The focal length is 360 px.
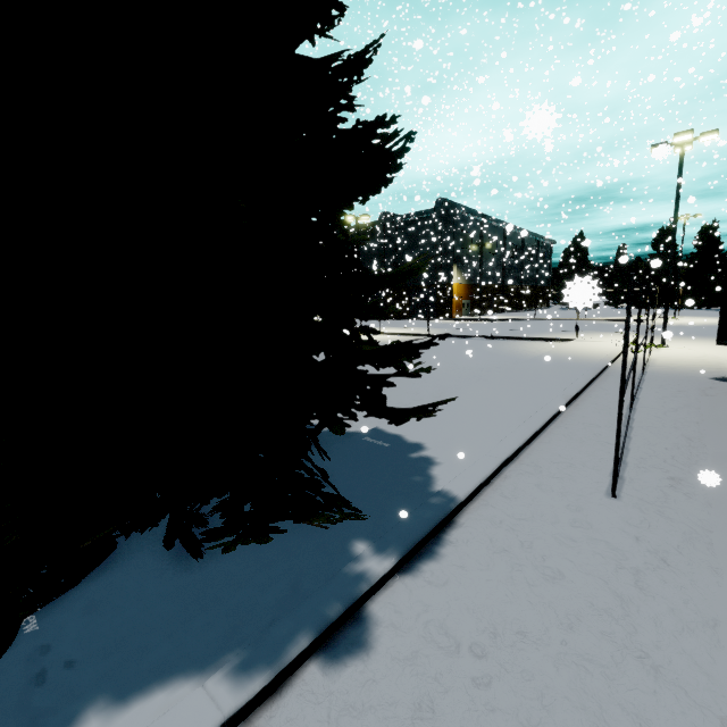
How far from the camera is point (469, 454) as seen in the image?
639 cm

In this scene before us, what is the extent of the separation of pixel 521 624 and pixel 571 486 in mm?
2916

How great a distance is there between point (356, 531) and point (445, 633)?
4.88ft

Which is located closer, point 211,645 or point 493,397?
point 211,645

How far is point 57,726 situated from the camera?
241 centimetres

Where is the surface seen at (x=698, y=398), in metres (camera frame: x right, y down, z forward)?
(9.33, 0.97, 10.13)

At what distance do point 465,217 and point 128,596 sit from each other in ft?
193

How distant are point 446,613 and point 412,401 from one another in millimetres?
7265

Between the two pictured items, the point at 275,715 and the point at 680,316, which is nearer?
the point at 275,715

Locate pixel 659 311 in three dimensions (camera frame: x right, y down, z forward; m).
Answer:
(11.91, -2.08, 14.63)

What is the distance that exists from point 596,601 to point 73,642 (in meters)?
4.63

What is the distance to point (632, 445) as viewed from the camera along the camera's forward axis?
6887 mm

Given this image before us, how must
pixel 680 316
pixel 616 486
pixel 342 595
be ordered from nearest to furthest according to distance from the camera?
pixel 342 595 < pixel 616 486 < pixel 680 316

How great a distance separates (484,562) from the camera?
13.0 ft

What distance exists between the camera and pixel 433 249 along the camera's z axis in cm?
5400

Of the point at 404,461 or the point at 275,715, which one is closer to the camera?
the point at 275,715

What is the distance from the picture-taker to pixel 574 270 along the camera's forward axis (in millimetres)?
76125

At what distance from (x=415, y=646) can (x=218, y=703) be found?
1527mm

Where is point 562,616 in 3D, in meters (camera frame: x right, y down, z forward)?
(1.79, 2.27, 3.27)

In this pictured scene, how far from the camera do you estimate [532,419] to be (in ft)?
26.2

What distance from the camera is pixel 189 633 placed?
3.07 meters

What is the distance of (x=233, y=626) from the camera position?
3133 millimetres

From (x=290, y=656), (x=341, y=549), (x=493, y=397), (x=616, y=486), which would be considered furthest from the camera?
(x=493, y=397)
